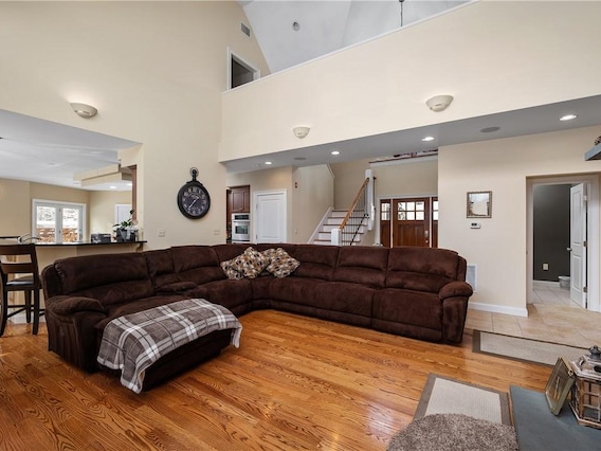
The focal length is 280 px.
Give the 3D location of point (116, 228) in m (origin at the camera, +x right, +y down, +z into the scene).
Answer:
(-2.70, 0.04, 4.28)

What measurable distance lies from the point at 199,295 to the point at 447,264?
3113 millimetres

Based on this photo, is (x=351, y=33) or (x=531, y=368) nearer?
(x=531, y=368)

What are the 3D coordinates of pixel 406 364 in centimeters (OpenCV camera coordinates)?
(97, 126, 255)

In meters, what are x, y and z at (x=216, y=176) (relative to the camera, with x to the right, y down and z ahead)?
(-1.57, -0.92, 5.39)

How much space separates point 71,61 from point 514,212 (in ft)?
20.1

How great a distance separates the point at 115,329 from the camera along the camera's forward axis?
2.27 meters

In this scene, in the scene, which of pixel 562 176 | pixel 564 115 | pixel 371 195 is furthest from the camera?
pixel 371 195

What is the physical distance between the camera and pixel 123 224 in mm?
4303

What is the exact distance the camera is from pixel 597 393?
1434 millimetres

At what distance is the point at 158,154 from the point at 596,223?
6.61m

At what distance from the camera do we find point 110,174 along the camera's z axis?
22.0 ft

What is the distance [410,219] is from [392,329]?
16.4 ft

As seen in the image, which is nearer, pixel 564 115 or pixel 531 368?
pixel 531 368

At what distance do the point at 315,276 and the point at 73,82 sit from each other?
13.3ft

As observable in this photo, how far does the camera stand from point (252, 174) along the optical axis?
714cm

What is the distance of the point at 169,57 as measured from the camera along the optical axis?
15.2 ft

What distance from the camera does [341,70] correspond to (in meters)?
4.07

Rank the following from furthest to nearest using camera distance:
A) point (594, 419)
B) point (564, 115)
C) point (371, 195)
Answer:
1. point (371, 195)
2. point (564, 115)
3. point (594, 419)

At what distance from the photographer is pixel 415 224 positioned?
7566 mm

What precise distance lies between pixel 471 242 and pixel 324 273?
228 centimetres

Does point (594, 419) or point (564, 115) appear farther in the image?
point (564, 115)

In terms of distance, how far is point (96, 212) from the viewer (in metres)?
10.00
